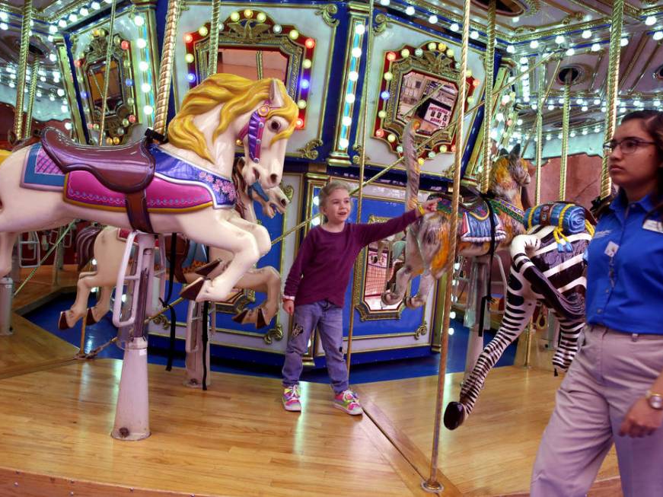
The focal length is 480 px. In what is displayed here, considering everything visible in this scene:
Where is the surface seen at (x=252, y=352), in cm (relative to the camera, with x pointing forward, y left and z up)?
(404, 67, -88)

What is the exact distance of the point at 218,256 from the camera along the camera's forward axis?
289 cm

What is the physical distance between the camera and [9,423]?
2.19 m

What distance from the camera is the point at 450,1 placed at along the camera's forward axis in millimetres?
3700

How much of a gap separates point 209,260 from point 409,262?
1230 millimetres

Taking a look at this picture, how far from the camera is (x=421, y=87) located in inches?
156

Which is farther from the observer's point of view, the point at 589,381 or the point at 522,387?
the point at 522,387

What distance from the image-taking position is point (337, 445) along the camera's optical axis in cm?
230

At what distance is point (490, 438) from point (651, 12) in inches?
131

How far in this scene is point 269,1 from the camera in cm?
357

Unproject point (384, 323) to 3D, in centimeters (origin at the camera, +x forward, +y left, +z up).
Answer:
(448, -50, -70)

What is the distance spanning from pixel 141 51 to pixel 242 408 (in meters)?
2.94

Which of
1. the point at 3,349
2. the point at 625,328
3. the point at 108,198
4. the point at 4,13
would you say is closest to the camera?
the point at 625,328

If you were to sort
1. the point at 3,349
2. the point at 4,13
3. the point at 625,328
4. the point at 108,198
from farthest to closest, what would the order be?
the point at 4,13
the point at 3,349
the point at 108,198
the point at 625,328

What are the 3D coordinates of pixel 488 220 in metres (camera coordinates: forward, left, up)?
(2.75, -0.90, 0.16)

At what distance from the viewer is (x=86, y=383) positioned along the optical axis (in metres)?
2.89

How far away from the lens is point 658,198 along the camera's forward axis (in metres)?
1.23

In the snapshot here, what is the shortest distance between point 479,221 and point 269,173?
4.24ft

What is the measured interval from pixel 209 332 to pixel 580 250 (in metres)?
2.31

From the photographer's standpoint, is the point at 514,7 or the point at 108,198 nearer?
the point at 108,198

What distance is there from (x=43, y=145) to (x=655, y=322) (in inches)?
89.3

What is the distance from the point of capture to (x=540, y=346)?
4.99 meters

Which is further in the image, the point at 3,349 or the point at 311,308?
the point at 3,349
